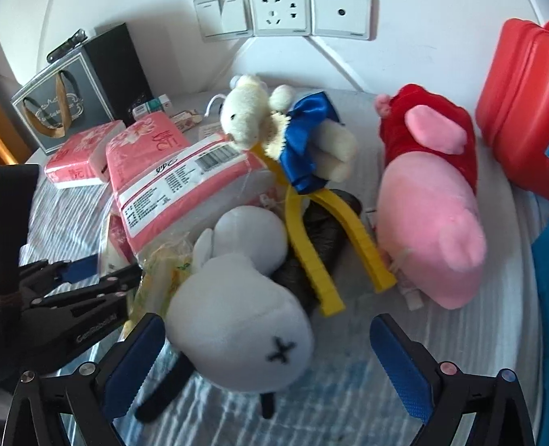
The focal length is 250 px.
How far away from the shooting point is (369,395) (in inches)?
4.84

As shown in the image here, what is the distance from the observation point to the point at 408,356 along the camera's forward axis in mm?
69

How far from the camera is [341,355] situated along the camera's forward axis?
0.141m

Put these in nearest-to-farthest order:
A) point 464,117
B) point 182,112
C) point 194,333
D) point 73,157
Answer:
point 194,333, point 464,117, point 73,157, point 182,112

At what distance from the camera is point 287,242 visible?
0.153 meters

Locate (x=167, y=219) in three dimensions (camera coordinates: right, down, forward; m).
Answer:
(-0.069, -0.003, 0.150)

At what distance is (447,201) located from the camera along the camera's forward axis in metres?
0.111

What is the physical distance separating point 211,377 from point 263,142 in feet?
0.483

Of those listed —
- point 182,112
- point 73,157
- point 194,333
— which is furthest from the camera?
point 182,112

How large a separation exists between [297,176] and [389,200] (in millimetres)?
57

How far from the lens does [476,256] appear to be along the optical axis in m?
0.096

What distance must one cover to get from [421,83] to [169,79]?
40.2 centimetres

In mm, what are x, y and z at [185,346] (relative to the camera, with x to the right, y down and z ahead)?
(-38, 52, 92)

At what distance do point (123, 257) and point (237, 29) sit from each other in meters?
0.325

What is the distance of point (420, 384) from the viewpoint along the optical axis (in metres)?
0.058

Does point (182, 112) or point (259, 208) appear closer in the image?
point (259, 208)

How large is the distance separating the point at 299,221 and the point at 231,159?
0.066 meters

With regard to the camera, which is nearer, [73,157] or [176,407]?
[176,407]

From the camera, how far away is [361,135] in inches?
10.40

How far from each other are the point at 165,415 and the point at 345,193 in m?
0.210

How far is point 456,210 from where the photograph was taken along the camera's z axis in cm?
10.7

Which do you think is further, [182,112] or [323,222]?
[182,112]

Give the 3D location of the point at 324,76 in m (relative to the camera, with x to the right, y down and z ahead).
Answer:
(0.076, -0.219, 0.321)
